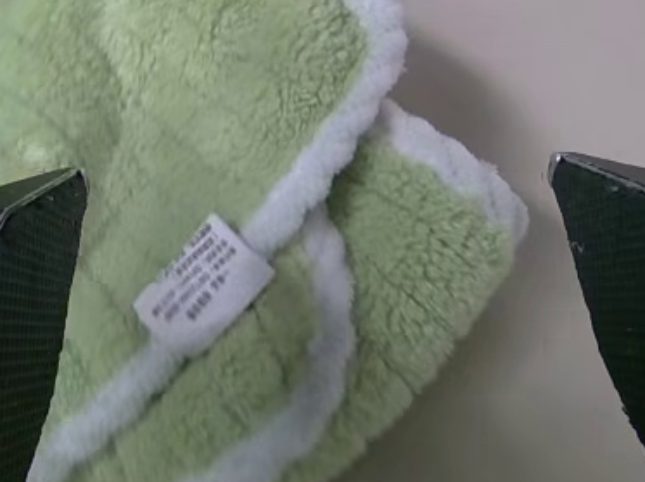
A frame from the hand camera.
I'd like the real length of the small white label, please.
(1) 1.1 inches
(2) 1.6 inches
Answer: 1
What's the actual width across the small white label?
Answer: 0.7 inches
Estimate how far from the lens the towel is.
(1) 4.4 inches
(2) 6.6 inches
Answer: 2
